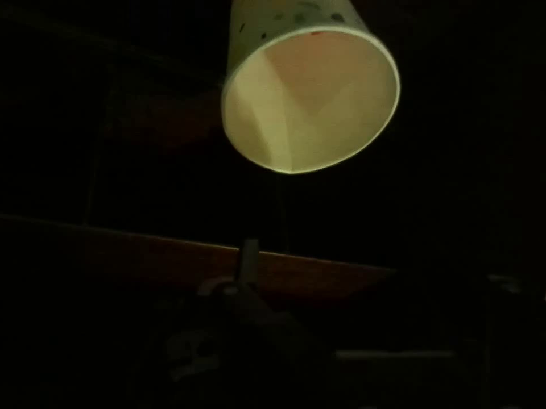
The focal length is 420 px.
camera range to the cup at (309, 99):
9.2 in
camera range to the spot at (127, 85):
11.5 in
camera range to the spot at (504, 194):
10.6 in
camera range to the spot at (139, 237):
8.8 in
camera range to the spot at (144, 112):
12.3 in
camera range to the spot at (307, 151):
9.0 in
